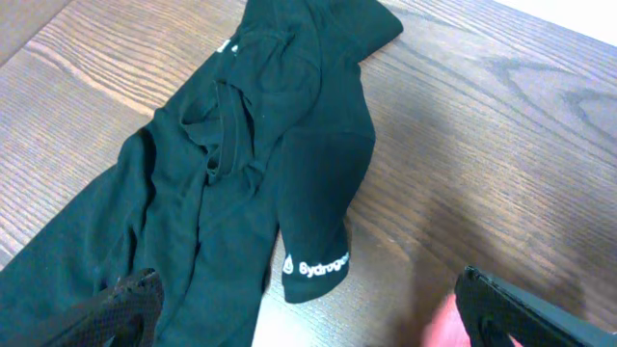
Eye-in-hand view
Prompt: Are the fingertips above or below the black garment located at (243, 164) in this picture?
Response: below

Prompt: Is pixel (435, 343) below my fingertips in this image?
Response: yes

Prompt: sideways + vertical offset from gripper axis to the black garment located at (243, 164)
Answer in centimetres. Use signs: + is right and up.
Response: [-6.4, -5.1]

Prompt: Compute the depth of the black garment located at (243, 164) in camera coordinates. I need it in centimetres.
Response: 29.8

